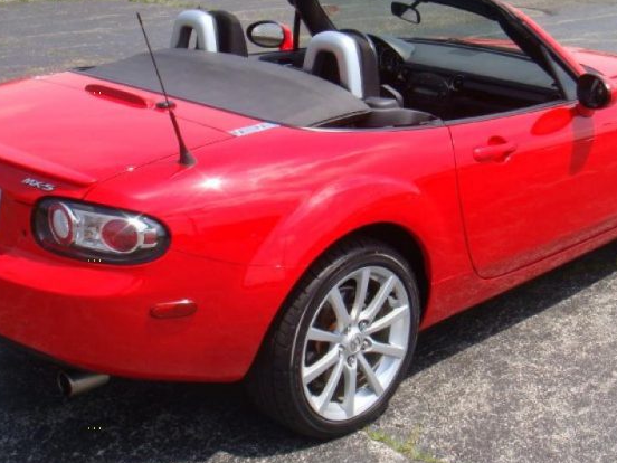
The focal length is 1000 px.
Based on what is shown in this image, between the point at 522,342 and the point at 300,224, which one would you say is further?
the point at 522,342

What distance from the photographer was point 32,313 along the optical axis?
9.13 ft

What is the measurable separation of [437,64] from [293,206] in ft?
5.64

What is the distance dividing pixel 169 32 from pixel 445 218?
871 cm

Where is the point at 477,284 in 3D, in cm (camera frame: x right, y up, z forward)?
(62, -20, 370)

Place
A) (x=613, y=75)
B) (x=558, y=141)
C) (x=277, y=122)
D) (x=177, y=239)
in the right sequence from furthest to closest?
(x=613, y=75)
(x=558, y=141)
(x=277, y=122)
(x=177, y=239)

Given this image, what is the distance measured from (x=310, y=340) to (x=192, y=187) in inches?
25.0

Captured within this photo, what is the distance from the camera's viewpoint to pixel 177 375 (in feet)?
9.39

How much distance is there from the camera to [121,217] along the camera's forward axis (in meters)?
2.73

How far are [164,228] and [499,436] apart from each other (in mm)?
1331

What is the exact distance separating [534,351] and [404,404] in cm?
70

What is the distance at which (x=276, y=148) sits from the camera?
304 cm

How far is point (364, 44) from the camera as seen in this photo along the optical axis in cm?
362

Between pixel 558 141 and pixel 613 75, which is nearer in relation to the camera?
pixel 558 141

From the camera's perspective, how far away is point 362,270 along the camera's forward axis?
10.3ft

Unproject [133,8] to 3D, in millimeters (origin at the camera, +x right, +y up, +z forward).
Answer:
(-2428, 3094, 13826)

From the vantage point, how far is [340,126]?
3.31m

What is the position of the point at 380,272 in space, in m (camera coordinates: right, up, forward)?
(0.23, -0.13, 3.22)

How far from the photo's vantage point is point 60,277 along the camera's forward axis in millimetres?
2751

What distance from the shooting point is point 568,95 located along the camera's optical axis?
13.2ft

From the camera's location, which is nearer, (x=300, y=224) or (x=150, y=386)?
(x=300, y=224)

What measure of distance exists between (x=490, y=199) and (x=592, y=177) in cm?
71

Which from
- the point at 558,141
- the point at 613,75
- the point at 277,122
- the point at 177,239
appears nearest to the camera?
the point at 177,239
